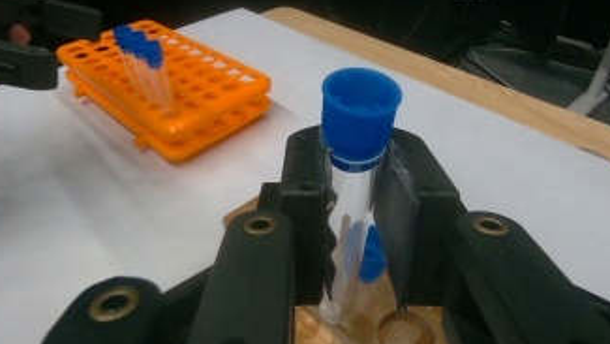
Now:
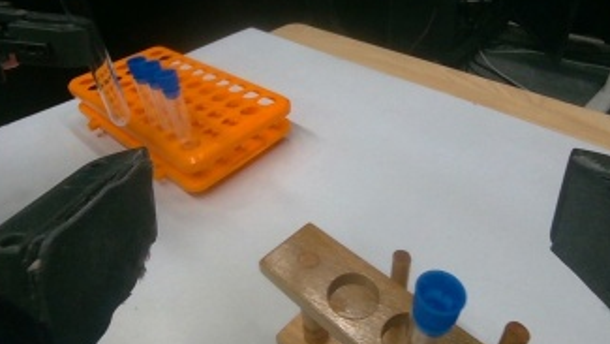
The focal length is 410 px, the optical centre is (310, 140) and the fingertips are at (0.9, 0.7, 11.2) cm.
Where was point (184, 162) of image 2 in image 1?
[164, 131]
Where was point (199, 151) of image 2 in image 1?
[179, 121]
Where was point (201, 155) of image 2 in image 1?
[181, 125]
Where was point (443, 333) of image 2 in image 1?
[373, 281]
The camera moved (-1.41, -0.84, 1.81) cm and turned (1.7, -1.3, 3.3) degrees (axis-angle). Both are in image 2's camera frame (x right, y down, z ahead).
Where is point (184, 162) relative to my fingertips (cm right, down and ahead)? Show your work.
Match in image 1: (164, 131)
Lens distortion: small
Without the rotation = (164, 131) rotated by (-1.7, 1.3, -3.3) degrees = (174, 151)
Shift in y = 151 - 162 = -11 px
Pixels from centre = 151 - 140 = 11 px
Depth = (focal length × move down - pixels from centre × move ahead) / shift = (410 × (-0.84) - 11 × 1.81) / (-11) = (-344.4 - 19.91) / (-11) = -364.31 / (-11) = 33.1 cm
Right of the camera = (x - centre x) × depth / focal length = (184 - 310) × 33.1 / 410 = -10.2 cm
Down from the camera = (y - centre y) × depth / focal length = (162 - 140) × 33.1 / 410 = 1.8 cm
Offset = (right, down, depth) - fingertips = (-10.2, 1.8, 33.1) - (0.9, 0.7, 11.2) = (-11.1, 1.1, 21.9) cm
Would the fingertips close on that exact spot? no
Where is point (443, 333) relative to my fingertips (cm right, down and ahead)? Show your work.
Match in image 1: (373, 281)
Lens distortion: small
Without the rotation = (373, 281) rotated by (-1.7, 1.3, -3.3) degrees = (392, 291)
Shift in x = 392 - 443 = -51 px
Pixels from centre = 392 - 310 = 82 px
Depth = (focal length × move right - pixels from centre × move ahead) / shift = (410 × (-1.41) - 82 × 1.81) / (-51) = (-578.1 - 148.42) / (-51) = -726.52 / (-51) = 14.2 cm
Right of the camera = (x - centre x) × depth / focal length = (443 - 310) × 14.2 / 410 = 4.6 cm
Down from the camera = (y - centre y) × depth / focal length = (333 - 140) × 14.2 / 410 = 6.7 cm
Offset = (right, down, depth) - fingertips = (4.6, 6.7, 14.2) - (0.9, 0.7, 11.2) = (3.7, 6.0, 3.0) cm
Would the fingertips close on that exact spot? no
